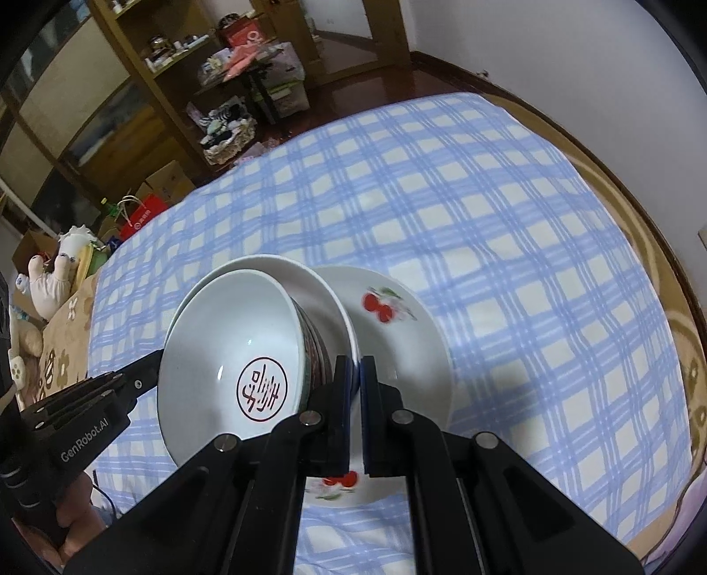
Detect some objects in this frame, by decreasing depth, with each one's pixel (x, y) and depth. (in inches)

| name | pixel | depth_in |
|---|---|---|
| wicker basket | [222, 153] | 40.7 |
| cardboard box | [170, 183] | 36.9 |
| red paper bag | [152, 205] | 32.7 |
| white floral plate | [390, 325] | 8.2 |

